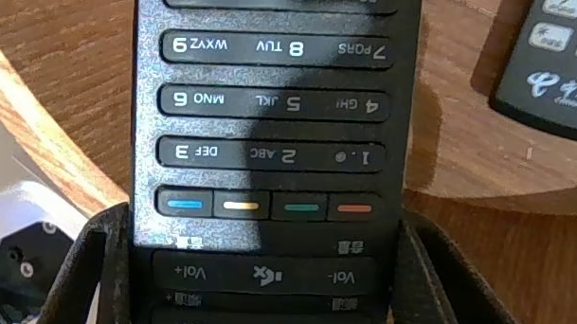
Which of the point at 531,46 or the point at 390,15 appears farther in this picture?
the point at 531,46

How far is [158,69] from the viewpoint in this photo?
0.333ft

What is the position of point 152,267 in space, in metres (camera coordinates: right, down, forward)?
(-0.024, 0.018, 0.102)

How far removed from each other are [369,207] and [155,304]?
0.040 meters

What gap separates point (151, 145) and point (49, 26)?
142 millimetres

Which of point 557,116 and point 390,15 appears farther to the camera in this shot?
point 557,116

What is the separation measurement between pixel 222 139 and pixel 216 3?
22 millimetres

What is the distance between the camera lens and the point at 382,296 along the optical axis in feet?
0.355

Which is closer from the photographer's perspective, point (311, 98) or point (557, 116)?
point (311, 98)

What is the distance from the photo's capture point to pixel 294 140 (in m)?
0.105

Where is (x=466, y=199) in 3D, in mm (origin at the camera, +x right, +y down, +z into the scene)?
(70, 16, 259)

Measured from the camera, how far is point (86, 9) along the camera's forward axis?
0.240m

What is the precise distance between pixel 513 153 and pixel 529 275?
5.4 cm

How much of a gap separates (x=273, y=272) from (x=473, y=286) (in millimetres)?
32

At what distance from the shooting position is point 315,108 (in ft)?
0.342

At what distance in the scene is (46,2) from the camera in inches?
8.83

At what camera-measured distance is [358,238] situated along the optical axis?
107 mm

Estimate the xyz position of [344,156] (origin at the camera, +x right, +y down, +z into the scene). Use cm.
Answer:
(0.9, -0.1, 10.5)

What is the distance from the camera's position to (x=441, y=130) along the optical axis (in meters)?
0.255

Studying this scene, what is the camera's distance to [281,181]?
105mm

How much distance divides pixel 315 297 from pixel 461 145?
0.535 ft
